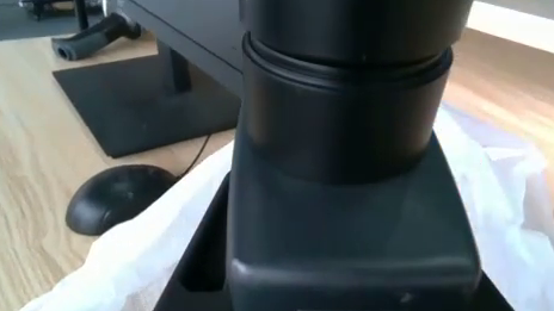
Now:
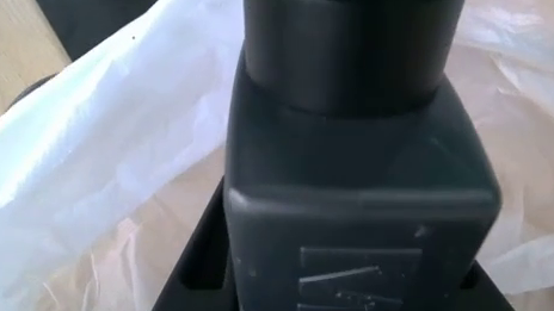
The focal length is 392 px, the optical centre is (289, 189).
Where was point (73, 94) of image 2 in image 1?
[167, 211]
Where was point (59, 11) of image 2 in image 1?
[89, 111]
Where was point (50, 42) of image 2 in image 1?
[86, 136]
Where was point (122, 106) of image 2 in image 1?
[187, 215]
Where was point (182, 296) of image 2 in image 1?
on the gripper
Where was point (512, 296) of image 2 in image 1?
hidden
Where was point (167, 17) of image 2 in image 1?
[208, 176]
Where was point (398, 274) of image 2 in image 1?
on the gripper
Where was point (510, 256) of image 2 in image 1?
hidden
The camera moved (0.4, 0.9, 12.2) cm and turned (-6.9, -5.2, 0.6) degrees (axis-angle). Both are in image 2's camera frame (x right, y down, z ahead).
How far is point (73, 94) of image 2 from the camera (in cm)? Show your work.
Same point in image 1: (167, 211)
Lens distortion: small
Corrected for the turn = (167, 211) rotated by (6.9, 5.2, -0.6) degrees = (205, 165)
Disparity in x = 205 - 73 = 132 px
Pixels from centre = 205 - 289 = -84 px
Depth = (focal length × move right - pixels from centre × move ahead) / disparity = (392 × 0.4 - (-84) × 12.2) / 132 = (156.8 - (-1024.8)) / 132 = 1181.6 / 132 = 9.0 cm
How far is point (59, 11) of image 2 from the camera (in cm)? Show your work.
Same point in image 1: (89, 111)
Lens distortion: small
Corrected for the turn = (89, 111) rotated by (6.9, 5.2, -0.6) degrees = (126, 67)
Disparity in x = 126 - 59 = 67 px
Pixels from centre = 126 - 289 = -163 px
Depth = (focal length × move right - pixels from centre × move ahead) / disparity = (392 × 0.4 - (-163) × 12.2) / 67 = (156.8 - (-1988.6)) / 67 = 2145.4 / 67 = 32.0 cm
